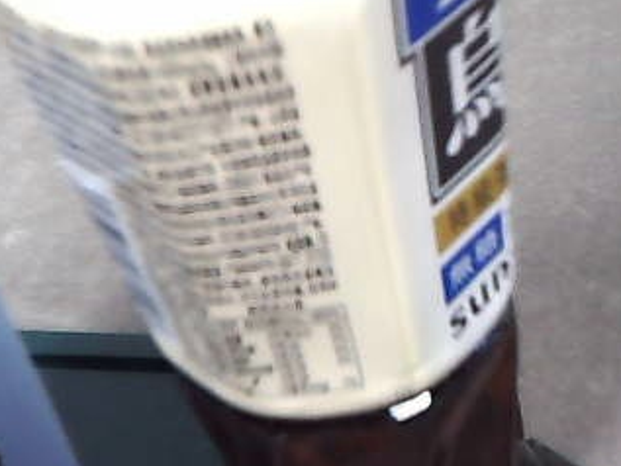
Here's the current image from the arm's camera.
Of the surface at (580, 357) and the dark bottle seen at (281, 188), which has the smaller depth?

the dark bottle seen at (281, 188)

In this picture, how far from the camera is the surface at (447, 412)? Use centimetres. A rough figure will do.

approximately 14 cm

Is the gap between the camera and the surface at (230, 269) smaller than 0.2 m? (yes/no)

yes

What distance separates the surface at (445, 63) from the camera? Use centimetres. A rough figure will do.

approximately 11 cm

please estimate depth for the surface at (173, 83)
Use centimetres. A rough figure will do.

approximately 10 cm

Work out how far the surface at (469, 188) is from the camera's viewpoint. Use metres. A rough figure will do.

approximately 0.12 m

